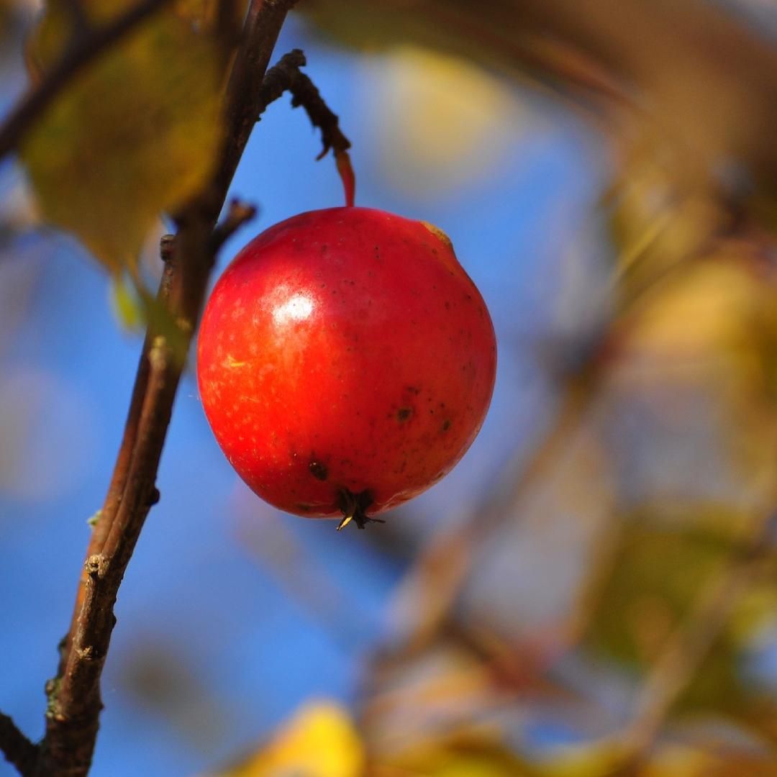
the brown branch at [303, 98] distance from viewpoint	23.3 cm
the red apple at [344, 361] depth from viewpoint	22.4 cm
grip width for the red apple at [344, 361]	4.4 cm
